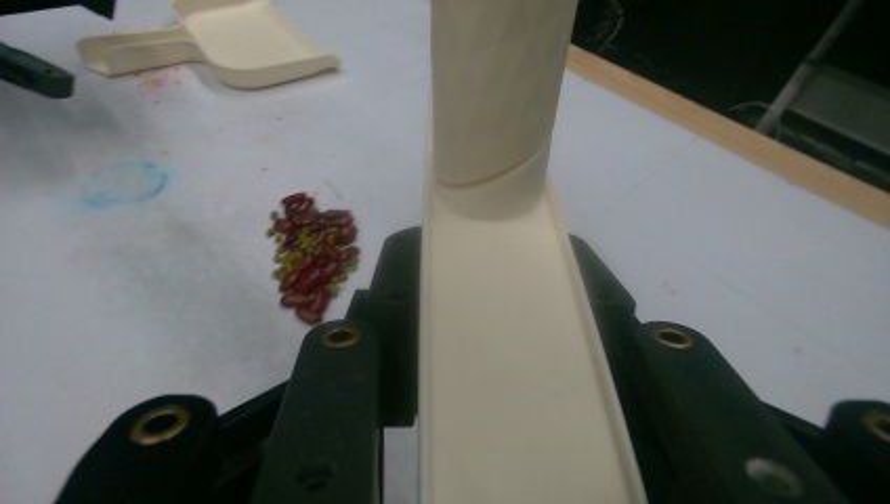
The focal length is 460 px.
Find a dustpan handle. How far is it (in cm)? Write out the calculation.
Pixel: (129, 53)
Endpoints: (138, 33), (142, 69)
Span in pixels = √((142 - 138)² + (69 - 33)²) = 36 px
Actual span ≈ 3.1 cm
Depth = focal length · actual span / span in pixels = 460 · 3.1 / 36 = 39.6 cm
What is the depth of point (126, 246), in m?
0.258
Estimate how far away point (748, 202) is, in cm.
34.1
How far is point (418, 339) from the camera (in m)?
0.077
